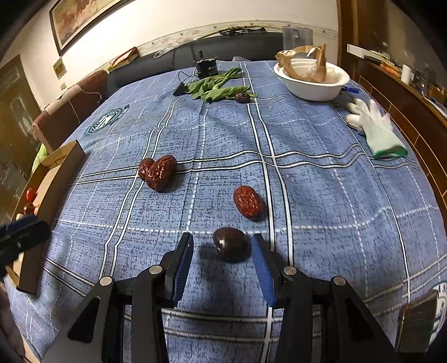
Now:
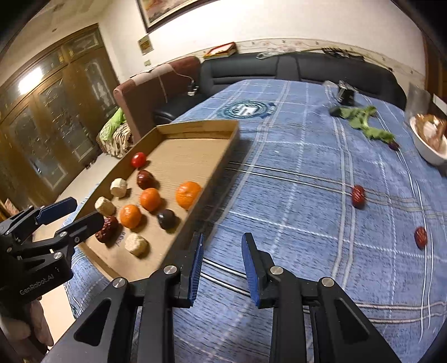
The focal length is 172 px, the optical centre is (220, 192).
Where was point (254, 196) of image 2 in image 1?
[73, 203]
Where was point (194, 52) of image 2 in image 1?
[101, 66]
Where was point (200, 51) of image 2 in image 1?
[106, 64]
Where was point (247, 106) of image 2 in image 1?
[107, 116]
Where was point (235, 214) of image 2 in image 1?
[61, 221]
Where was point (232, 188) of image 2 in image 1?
[64, 200]
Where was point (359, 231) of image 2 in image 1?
[136, 214]
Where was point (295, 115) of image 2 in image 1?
[138, 110]
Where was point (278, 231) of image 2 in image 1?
[76, 228]
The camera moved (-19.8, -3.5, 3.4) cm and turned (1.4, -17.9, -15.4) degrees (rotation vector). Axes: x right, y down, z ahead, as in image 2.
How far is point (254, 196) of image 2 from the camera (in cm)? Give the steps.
Same point in image 1: (73, 203)
Lens distortion: too large to triangulate
Depth by eye ≈ 21.8 cm
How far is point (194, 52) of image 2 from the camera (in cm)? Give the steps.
Same point in image 1: (101, 66)
Lens distortion: too large to triangulate
Depth by eye ≈ 147.8 cm
